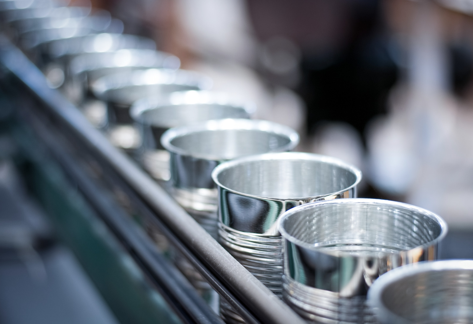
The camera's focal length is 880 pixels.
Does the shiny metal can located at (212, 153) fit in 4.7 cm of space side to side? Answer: No.
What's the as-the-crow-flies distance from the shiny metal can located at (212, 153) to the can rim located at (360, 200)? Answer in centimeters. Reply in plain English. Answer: The segment joining the shiny metal can located at (212, 153) and the can rim located at (360, 200) has a length of 15.9 cm.
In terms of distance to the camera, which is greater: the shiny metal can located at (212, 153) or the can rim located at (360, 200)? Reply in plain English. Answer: Looking at the shiny metal can located at (212, 153) and the can rim located at (360, 200), the one further back is the shiny metal can.
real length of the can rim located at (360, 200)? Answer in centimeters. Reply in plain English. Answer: Lengthwise, the can rim located at (360, 200) comes in at around 7.0 cm.
